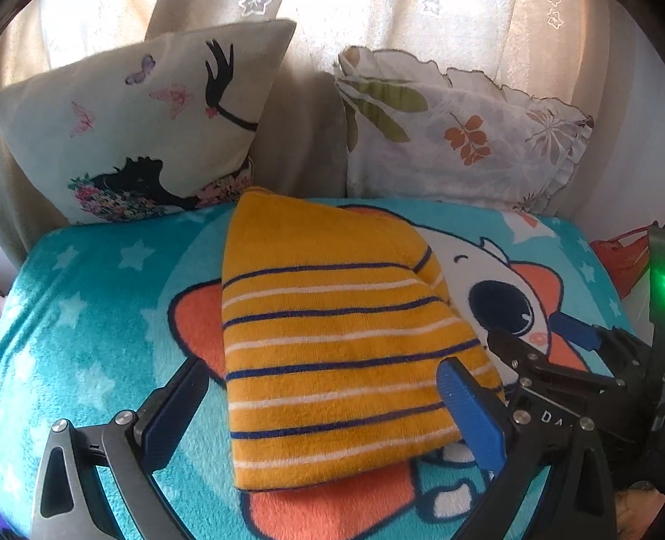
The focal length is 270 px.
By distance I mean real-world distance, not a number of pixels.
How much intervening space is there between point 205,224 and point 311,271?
0.617 ft

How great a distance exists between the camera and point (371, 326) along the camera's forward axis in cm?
19.4

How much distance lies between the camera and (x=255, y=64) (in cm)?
18.0

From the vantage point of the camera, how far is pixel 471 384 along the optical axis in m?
0.085

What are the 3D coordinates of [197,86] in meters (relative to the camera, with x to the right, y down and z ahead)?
(-0.115, -0.162, 0.175)

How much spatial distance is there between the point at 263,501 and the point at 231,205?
34.4 cm

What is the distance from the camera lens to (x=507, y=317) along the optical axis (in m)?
0.280

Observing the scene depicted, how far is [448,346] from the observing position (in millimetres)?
176

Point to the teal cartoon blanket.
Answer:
(84, 336)

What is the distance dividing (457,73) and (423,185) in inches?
7.20

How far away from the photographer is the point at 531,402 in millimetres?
91

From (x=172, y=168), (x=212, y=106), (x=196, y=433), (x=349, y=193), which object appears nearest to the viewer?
(x=196, y=433)

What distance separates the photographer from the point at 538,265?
351 mm

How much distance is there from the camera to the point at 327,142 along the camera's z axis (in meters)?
0.358

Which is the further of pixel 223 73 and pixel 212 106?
pixel 212 106

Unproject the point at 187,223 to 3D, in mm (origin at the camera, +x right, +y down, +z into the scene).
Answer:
(-191, -63, 319)

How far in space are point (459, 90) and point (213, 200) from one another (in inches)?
14.12

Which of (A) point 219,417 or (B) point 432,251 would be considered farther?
(B) point 432,251
